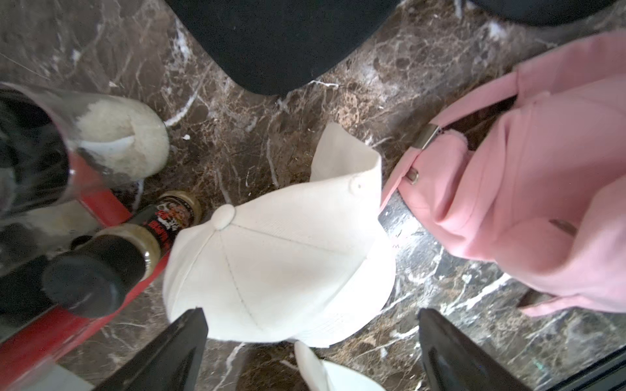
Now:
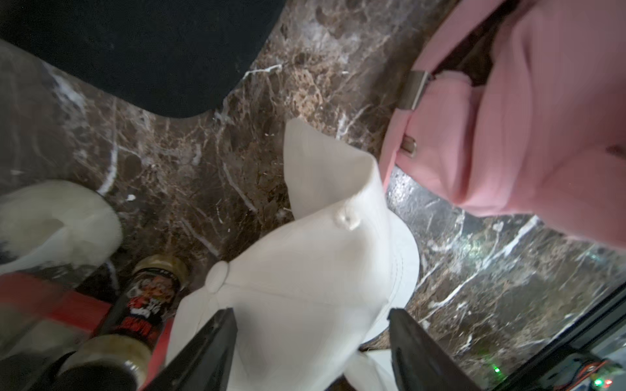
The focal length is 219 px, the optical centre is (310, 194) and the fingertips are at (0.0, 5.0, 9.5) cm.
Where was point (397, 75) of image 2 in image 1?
[418, 123]
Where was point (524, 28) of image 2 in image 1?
[507, 118]
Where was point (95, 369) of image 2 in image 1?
[124, 241]
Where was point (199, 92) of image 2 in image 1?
[275, 80]
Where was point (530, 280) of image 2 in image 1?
[484, 342]
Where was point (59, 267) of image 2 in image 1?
[105, 168]
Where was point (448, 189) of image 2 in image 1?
[432, 210]
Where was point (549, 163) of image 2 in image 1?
[510, 220]
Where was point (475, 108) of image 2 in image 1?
[465, 163]
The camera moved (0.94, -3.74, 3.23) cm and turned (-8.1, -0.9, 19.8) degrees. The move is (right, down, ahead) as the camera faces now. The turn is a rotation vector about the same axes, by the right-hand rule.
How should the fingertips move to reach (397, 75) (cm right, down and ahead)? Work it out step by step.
Same point in image 1: (418, 123)
Lens distortion: small
With the camera's turn undone = (418, 123) rotated by (8.1, 0.9, -19.8) degrees = (392, 50)
Shift in y = 50 − 75 = -25 px
Pixels from centre = 50 − 194 = -144 px
Depth = (focal length × move down − pixels from centre × move ahead) ÷ shift = (219 × (-3.74) − (-144) × 3.23) ÷ (-25) = (-819.06 − (-465.12)) ÷ (-25) = -353.94 ÷ (-25) = 14.2 cm
Right of the camera ≈ 5.7 cm
Down from the camera ≈ -7.3 cm
From the fingertips = (right, down, depth) − fingertips = (5.7, -7.3, 14.2) − (0.0, 5.0, 9.5) = (5.7, -12.3, 4.7) cm
Would closing now pinch that exact spot? no
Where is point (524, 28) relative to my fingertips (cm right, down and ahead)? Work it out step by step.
Same point in image 1: (507, 118)
Lens distortion: small
With the camera's turn undone = (507, 118) rotated by (8.1, 0.9, -19.8) degrees = (484, 9)
Shift in x = 484 − 524 = -40 px
Pixels from centre = 484 − 310 = 174 px
Depth = (focal length × move right − pixels from centre × move ahead) ÷ shift = (219 × 0.94 − 174 × 3.23) ÷ (-40) = (205.86 − 562.02) ÷ (-40) = -356.16 ÷ (-40) = 8.9 cm
Right of the camera ≈ 8.7 cm
Down from the camera ≈ -6.4 cm
From the fingertips = (right, down, depth) − fingertips = (8.7, -6.4, 8.9) − (0.0, 5.0, 9.5) = (8.7, -11.4, -0.6) cm
Would closing now pinch that exact spot? no
